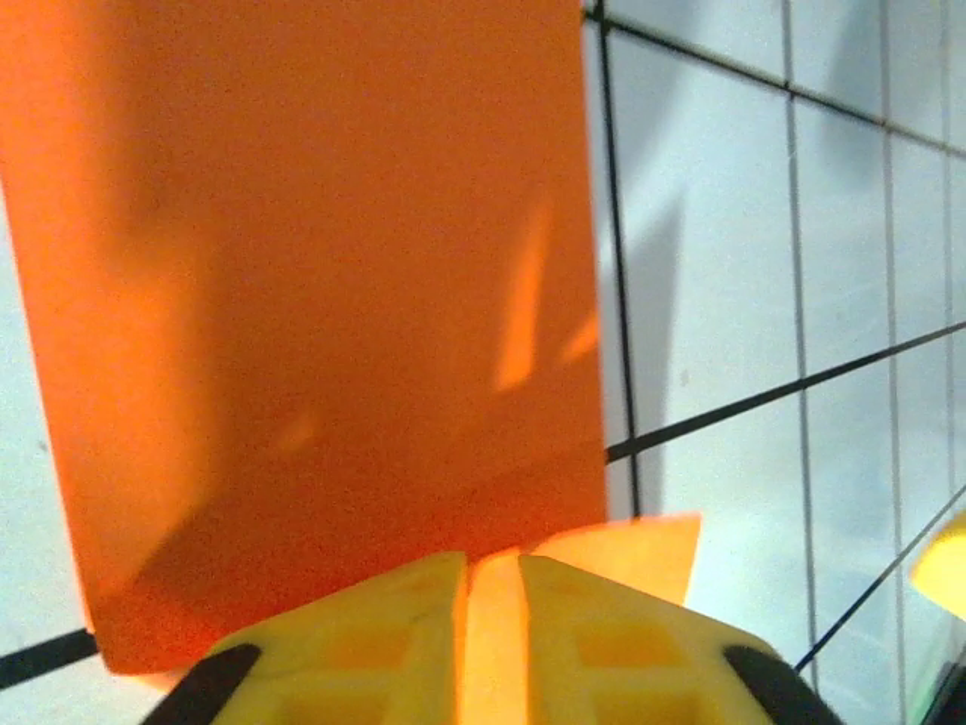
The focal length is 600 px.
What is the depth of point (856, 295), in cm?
24.1
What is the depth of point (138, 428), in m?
0.077
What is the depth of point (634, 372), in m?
0.146
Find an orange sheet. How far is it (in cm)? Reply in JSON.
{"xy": [299, 218], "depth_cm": 9.0}
